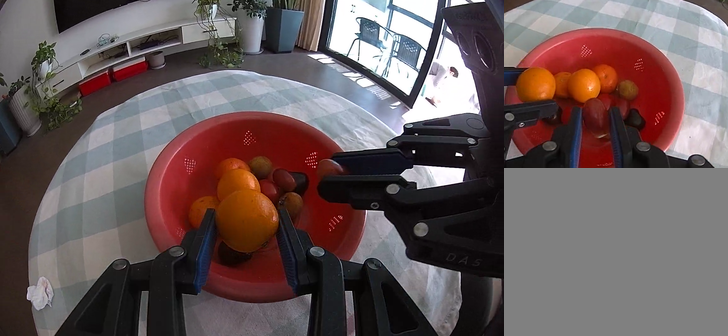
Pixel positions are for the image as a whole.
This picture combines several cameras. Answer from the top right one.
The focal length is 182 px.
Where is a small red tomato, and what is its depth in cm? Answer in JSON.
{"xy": [596, 117], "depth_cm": 11.5}
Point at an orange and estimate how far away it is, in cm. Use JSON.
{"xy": [535, 84], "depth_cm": 14.6}
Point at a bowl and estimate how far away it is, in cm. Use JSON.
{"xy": [668, 68], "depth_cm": 20.2}
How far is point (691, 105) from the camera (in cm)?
22.5
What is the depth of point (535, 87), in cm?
14.6
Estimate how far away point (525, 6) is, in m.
0.416
